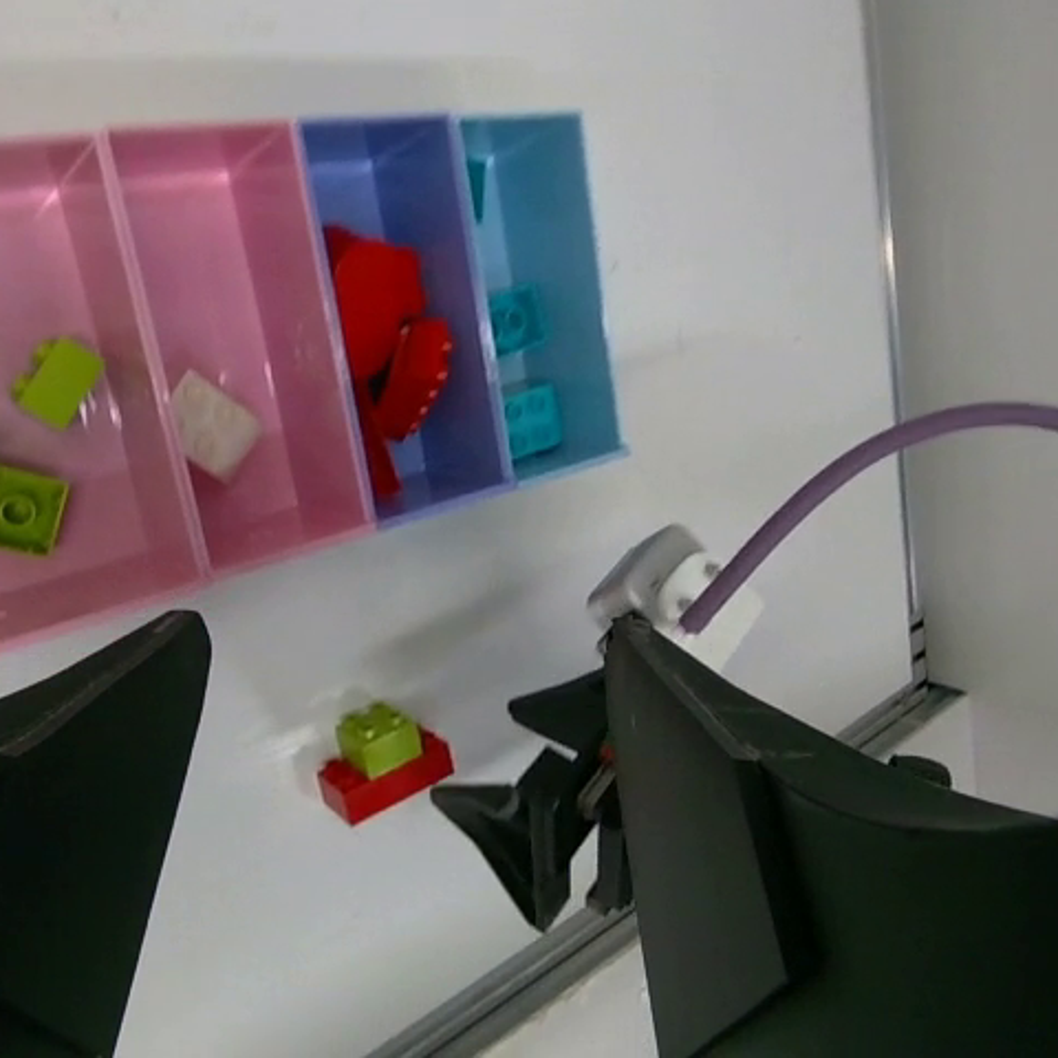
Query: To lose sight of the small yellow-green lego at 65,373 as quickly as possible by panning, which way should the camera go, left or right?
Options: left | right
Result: right
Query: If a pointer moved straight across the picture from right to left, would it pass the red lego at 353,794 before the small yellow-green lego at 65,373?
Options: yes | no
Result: yes
